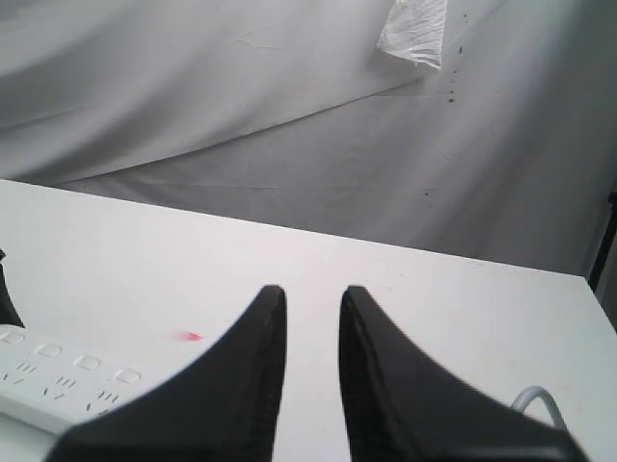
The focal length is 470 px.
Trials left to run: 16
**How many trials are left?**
There are 16 trials left to run.

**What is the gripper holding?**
Nothing; it's empty.

**How far off is the spot at (613, 122) from whoever took this picture?**
116.4cm

**Which one is farther, camera-wise: the power strip near (58, 375) or the spot at (600, 200)?**
The spot at (600, 200)

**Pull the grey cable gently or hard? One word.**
Gently

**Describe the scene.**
A mostly bare white table stands in front of a wrinkled grey sheet or curtain. A white power strip lies at the lower left, with a small reddish mark on the table near it and a grey cable at the lower right. Two dark gripper fingers reach in from the bottom of the view.

